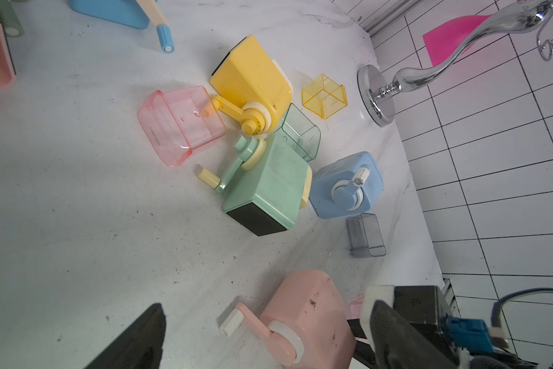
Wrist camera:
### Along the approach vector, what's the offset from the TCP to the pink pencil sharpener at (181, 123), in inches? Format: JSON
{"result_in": 5}

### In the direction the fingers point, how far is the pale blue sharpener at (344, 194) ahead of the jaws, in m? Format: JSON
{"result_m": 0.17}

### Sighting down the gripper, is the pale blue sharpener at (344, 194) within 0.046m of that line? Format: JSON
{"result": false}

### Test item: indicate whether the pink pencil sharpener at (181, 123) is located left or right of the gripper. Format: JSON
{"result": "left"}

